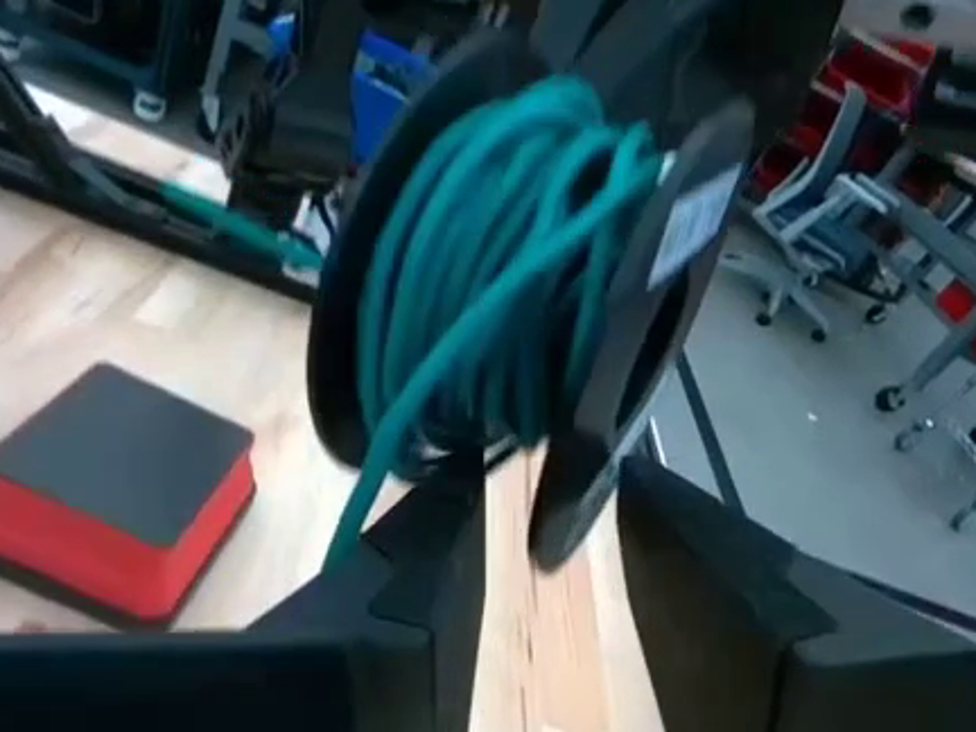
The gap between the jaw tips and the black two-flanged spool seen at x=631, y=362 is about 2.5 centimeters.
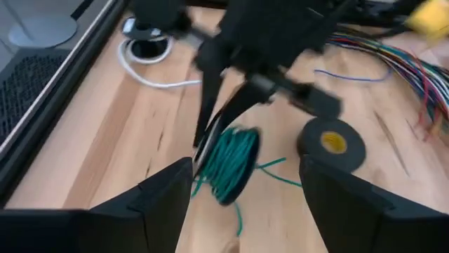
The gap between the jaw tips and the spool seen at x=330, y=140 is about 19.7 centimeters.
